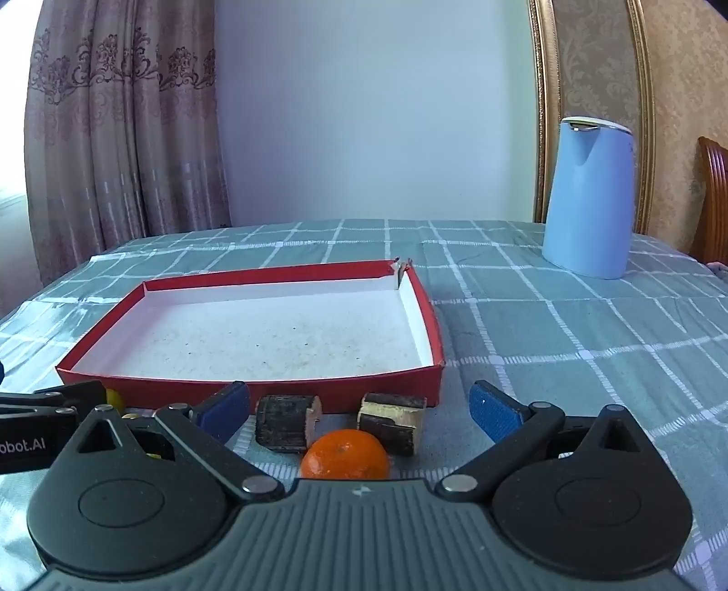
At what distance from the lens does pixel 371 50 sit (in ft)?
3.16

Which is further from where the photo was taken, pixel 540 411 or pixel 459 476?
pixel 540 411

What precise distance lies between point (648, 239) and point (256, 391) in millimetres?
932

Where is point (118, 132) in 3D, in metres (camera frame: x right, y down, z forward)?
(-0.793, -0.555, 0.786)

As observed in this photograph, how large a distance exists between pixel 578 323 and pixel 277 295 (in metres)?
0.34

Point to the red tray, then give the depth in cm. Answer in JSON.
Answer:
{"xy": [401, 380], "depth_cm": 21.1}

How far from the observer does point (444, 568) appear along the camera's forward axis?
0.121 feet

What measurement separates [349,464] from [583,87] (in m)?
1.15

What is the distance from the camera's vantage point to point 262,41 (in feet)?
3.39

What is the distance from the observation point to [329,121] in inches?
44.63

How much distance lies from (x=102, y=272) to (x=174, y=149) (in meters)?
0.85

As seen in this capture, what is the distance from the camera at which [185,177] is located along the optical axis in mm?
1204

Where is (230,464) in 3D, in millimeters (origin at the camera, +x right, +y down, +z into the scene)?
(-28, 34, 62)

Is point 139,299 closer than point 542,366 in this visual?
No

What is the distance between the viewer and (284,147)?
123.1 cm

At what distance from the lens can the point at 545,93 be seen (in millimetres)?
760

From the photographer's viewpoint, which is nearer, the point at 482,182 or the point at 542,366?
the point at 542,366

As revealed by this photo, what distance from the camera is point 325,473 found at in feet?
0.49
